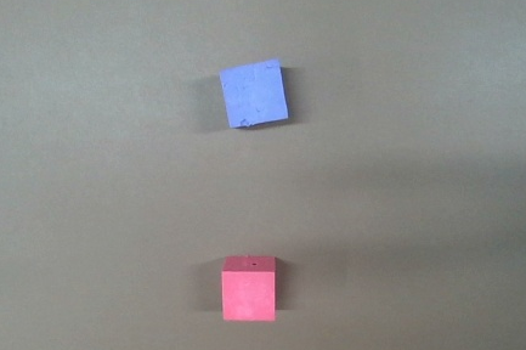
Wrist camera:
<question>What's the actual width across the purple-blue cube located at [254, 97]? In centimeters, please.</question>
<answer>5.9 cm</answer>
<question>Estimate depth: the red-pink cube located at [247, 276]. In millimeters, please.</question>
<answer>529 mm</answer>
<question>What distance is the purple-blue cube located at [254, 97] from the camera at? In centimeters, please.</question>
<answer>48.0 cm</answer>
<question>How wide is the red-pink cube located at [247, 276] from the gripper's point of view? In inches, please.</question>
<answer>2.3 in</answer>
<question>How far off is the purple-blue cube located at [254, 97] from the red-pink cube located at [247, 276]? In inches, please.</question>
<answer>7.6 in</answer>
